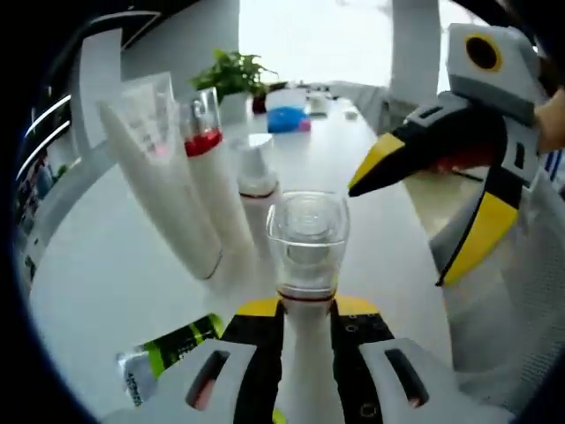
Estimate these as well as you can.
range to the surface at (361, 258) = 194 mm
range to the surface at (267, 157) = 134 mm
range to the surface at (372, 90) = 1604 mm
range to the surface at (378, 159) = 104 mm
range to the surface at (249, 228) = 166 mm
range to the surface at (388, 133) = 112 mm
